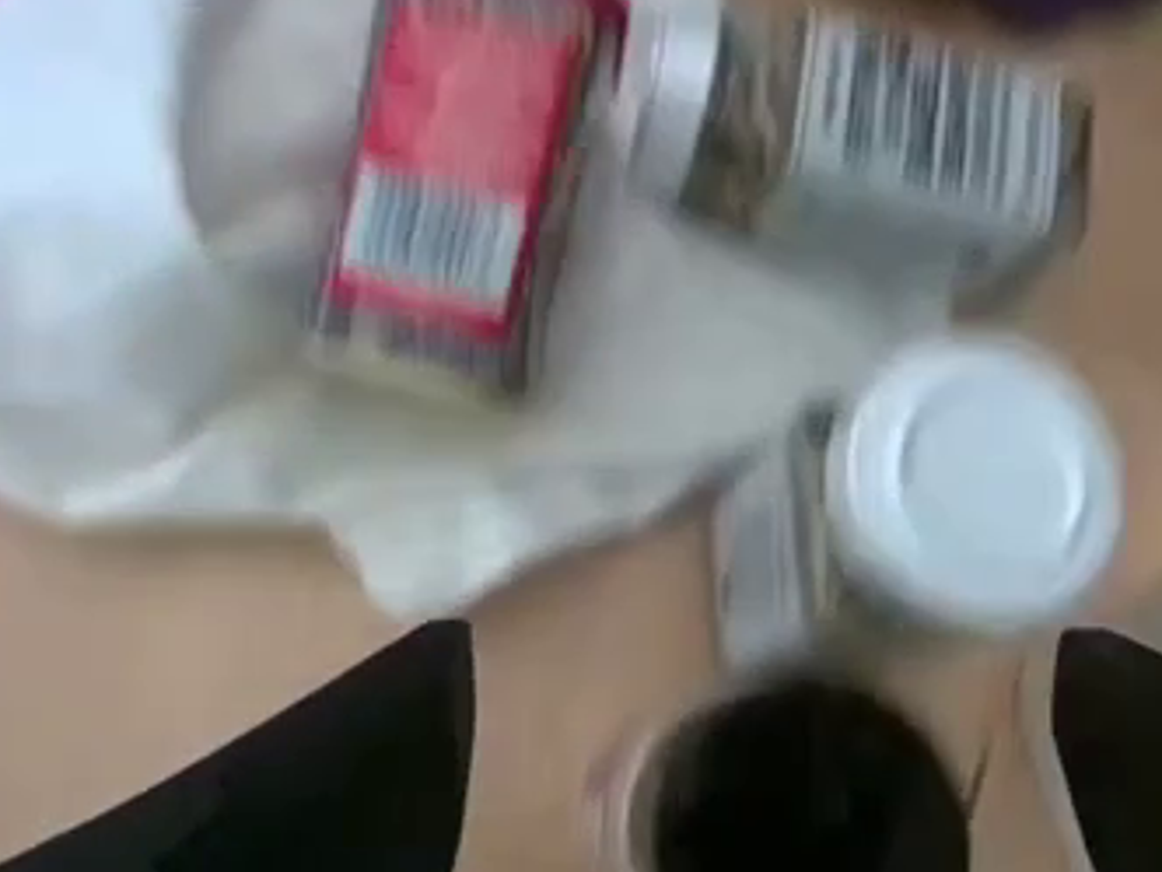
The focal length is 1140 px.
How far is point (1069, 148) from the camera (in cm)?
26.8
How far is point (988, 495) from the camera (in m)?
0.172
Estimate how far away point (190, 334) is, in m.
0.216
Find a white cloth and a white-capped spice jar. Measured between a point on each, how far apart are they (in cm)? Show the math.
White cloth: at (43, 239), depth ≈ 20.7 cm
White-capped spice jar: at (845, 138), depth ≈ 25.7 cm
Difference in the image plane ≈ 16.0 cm
Depth difference = 25.7 − 20.7 = 5.0 cm
Distance = √(difference in the image plane² + depth difference²) = √(16.0² + 5.0²) = 16.8 cm
